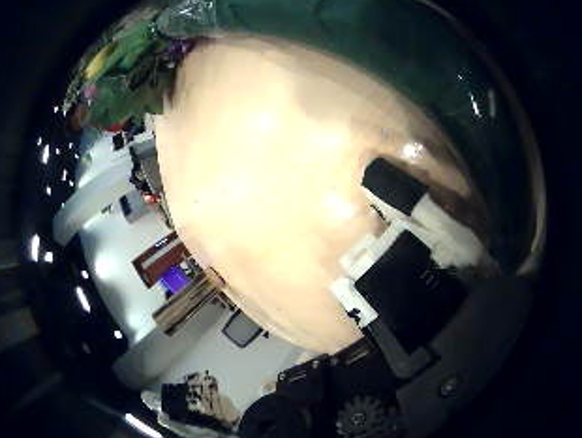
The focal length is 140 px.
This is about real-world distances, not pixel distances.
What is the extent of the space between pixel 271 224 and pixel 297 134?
7.8cm

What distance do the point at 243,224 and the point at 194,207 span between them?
0.509ft

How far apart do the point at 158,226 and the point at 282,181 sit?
451.3 centimetres

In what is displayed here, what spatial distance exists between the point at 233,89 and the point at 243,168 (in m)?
0.063

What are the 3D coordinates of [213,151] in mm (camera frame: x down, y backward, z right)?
(-66, -120, -77)

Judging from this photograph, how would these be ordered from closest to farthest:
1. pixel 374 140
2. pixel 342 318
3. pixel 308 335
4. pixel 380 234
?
1. pixel 374 140
2. pixel 380 234
3. pixel 342 318
4. pixel 308 335

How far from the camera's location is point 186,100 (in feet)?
0.341

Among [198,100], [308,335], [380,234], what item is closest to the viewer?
[380,234]

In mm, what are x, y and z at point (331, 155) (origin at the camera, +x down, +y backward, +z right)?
(-33, -68, 21)

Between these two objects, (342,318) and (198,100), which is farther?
(342,318)

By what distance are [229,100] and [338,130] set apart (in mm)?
85

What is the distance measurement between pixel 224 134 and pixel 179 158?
0.490 ft

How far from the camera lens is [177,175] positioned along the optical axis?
0.218 meters

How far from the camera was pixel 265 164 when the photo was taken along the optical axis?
0.095m

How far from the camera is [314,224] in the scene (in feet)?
0.322

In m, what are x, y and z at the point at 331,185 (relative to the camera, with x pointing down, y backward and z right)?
(-0.019, -0.077, 0.023)

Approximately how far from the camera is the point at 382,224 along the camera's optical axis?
0.071 metres

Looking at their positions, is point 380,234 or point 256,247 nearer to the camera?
point 380,234

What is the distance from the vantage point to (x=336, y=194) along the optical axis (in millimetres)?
78

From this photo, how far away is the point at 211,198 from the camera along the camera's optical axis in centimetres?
17.0

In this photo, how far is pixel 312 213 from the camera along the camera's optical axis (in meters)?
0.094

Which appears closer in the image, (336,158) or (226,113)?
(336,158)

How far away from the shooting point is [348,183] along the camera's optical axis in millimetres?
71
